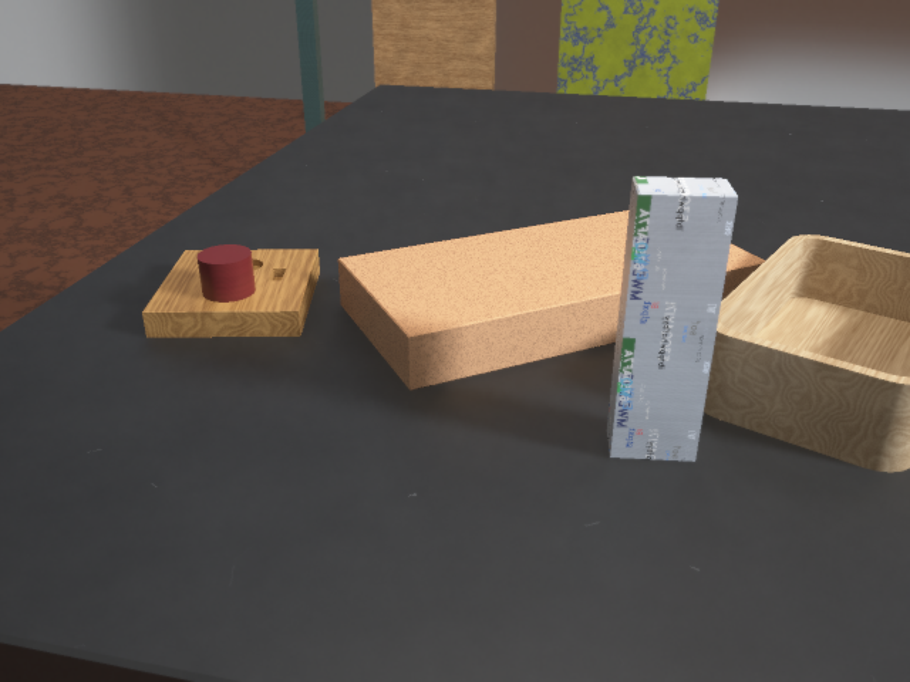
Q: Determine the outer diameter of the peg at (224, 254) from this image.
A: 3.2 centimeters
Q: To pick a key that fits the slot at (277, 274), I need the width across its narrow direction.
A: 0.8 centimeters
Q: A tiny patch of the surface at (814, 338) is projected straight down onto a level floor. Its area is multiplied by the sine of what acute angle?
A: 90 deg
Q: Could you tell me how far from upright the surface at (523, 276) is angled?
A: 90 deg
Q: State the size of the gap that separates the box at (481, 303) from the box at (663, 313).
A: 7.6 centimeters
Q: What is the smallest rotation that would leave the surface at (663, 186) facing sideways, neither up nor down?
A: 89 deg
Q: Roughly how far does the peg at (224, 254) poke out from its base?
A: 2.4 centimeters
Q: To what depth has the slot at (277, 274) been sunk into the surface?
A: 0.6 centimeters
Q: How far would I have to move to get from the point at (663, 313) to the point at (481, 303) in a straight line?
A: 13.2 centimeters
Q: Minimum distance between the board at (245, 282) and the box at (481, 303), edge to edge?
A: 2.0 centimeters
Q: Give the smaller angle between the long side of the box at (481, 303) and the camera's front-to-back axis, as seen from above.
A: 65 deg
